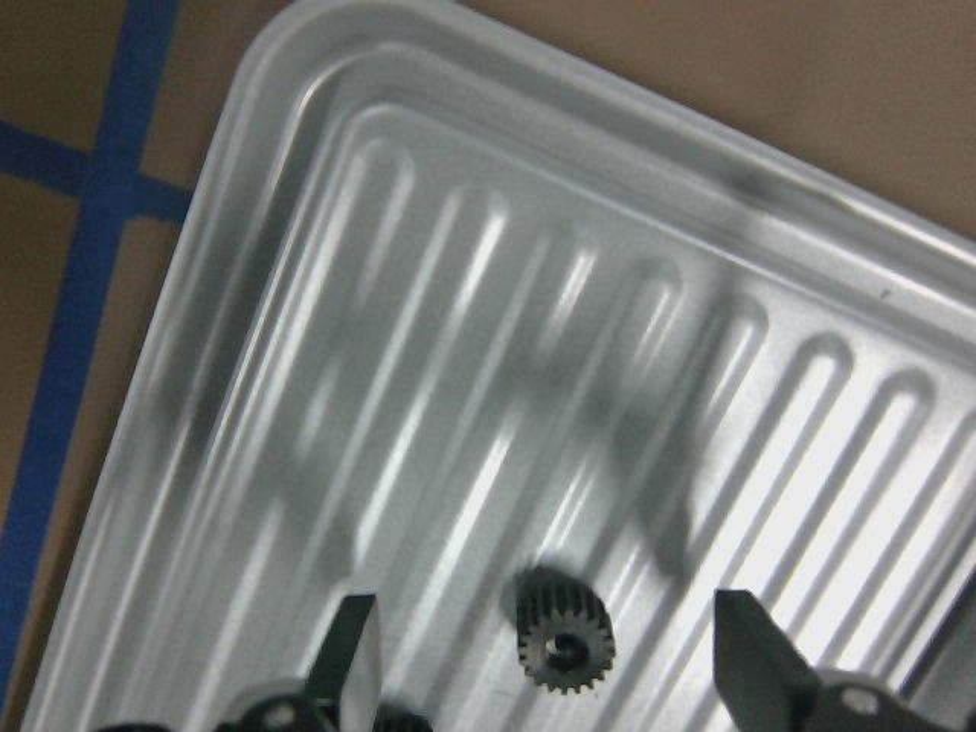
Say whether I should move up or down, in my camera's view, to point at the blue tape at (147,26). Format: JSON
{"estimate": "up"}

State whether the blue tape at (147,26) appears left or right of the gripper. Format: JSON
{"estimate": "left"}

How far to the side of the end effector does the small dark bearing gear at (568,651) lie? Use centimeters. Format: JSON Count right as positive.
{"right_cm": 0.5}

